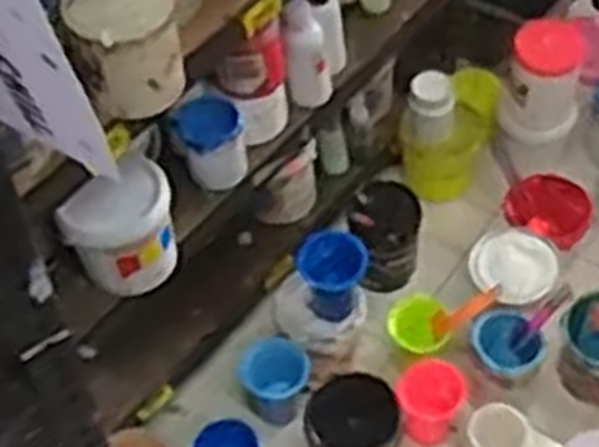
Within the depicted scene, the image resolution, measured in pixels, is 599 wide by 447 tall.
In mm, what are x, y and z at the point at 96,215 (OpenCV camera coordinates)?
(-213, -7, 1265)

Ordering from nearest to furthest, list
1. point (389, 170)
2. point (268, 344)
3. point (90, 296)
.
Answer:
point (90, 296)
point (268, 344)
point (389, 170)

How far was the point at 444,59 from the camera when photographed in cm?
183.0

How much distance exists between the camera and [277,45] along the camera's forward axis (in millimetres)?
1373

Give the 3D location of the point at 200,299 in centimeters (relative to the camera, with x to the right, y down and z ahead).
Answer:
(-13.3, 10.3, 159.0)

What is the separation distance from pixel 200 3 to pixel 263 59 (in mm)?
145

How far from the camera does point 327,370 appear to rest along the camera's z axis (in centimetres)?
155.4

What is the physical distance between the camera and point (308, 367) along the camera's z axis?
1.49 metres

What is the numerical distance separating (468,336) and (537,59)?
0.41 metres

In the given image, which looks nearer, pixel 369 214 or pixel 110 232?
pixel 110 232

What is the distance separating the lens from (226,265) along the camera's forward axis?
1.61 meters

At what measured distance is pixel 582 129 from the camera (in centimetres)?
177.7

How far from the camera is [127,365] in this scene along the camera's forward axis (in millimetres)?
1519

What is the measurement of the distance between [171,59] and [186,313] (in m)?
0.53

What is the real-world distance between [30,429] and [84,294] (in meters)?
0.59

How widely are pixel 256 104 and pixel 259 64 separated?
3.08 inches

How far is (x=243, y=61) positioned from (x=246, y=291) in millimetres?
392

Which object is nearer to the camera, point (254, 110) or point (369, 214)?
point (254, 110)

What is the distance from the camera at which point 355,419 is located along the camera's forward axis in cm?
146.6

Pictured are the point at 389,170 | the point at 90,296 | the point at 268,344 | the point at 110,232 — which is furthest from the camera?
the point at 389,170

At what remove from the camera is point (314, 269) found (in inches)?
59.39

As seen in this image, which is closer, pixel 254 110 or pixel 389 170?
pixel 254 110

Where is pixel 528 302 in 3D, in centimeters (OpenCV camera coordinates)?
(30.1, 10.4, 150.8)
